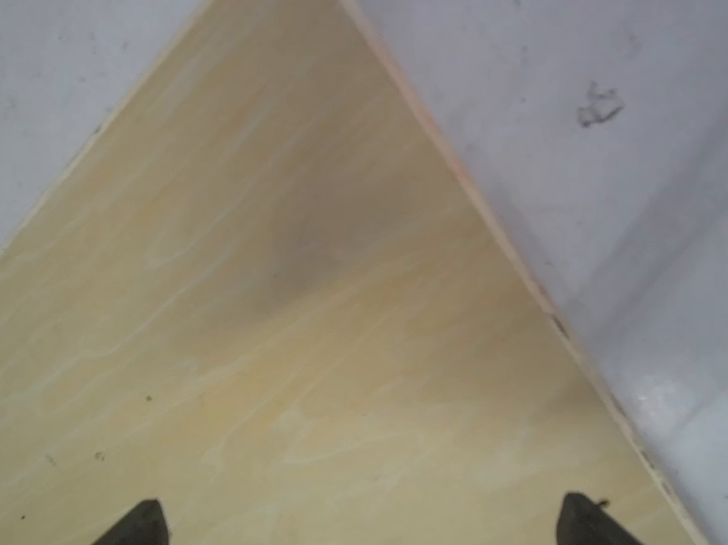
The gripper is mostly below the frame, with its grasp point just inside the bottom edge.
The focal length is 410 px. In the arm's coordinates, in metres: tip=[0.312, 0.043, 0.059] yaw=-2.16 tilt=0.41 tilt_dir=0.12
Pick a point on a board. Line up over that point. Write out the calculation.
Board: pixel (252, 333)
Going straight down, the gripper lands at: (396, 425)
Error right in the image ≈ -0.052 m
Error up in the image ≈ 0.026 m
Image right, in the arm's axes = (cos(yaw), sin(yaw)) = (cos(-2.16), sin(-2.16)) = (-0.556, -0.831)
Image up, in the arm's axes = (-sin(yaw), cos(yaw)) = (0.831, -0.556)
Move = error right × image right + error up × image up = -0.052 × (-0.556, -0.831) + 0.026 × (0.831, -0.556) = (0.051, 0.029) m
New position = tip + move = (0.312, 0.043) + (0.051, 0.029) = (0.363, 0.072) m
Length of the move = √(0.051² + 0.029²) = 0.059 m
Already lined up (within 0.02 m)? 0.059 ≥ 0.02, so no
